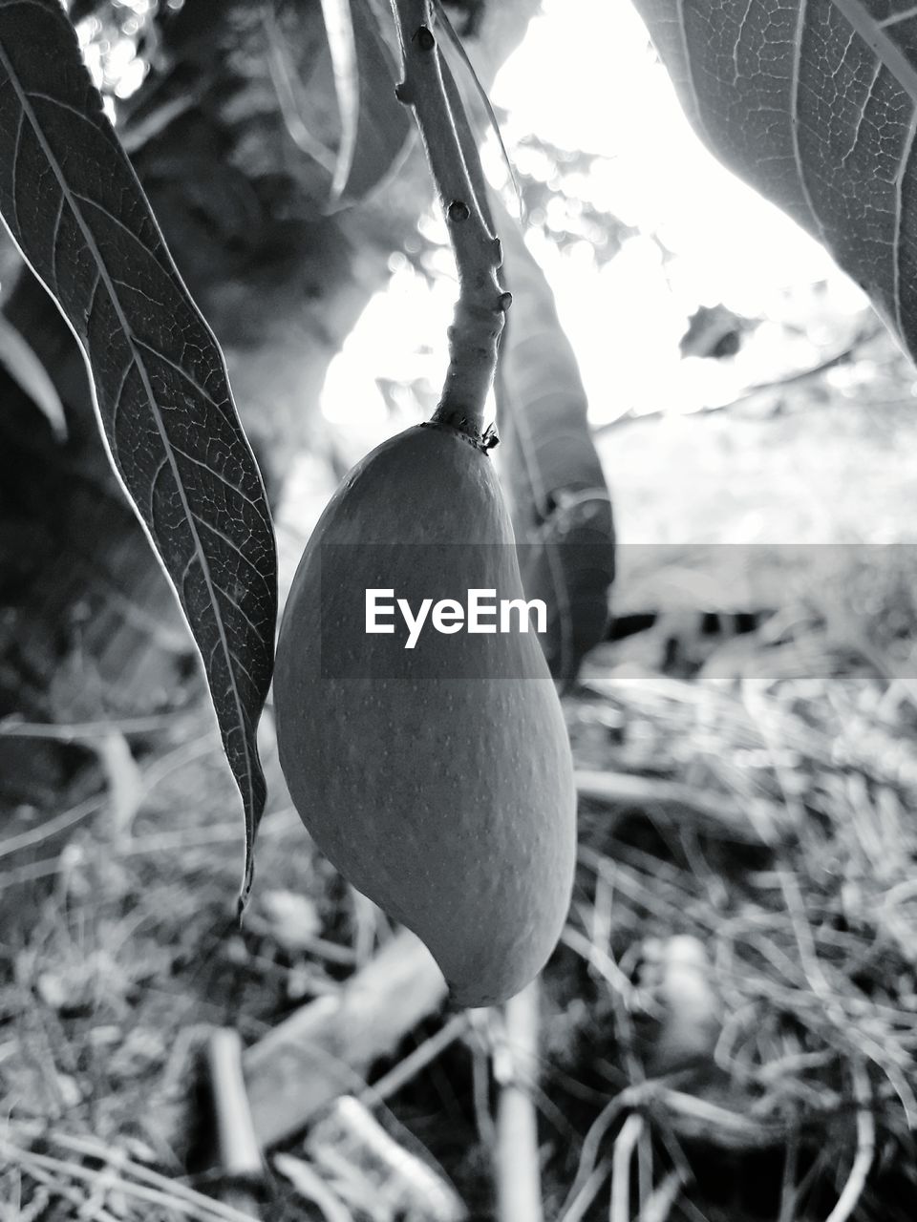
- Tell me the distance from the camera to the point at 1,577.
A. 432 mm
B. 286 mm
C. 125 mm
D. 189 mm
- A.
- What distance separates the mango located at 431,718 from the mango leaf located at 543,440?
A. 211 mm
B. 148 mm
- B.
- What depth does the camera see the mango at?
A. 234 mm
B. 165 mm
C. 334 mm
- A.
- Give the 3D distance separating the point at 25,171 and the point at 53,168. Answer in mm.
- 6 mm
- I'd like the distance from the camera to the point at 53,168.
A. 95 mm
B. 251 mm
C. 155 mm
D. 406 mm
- B.
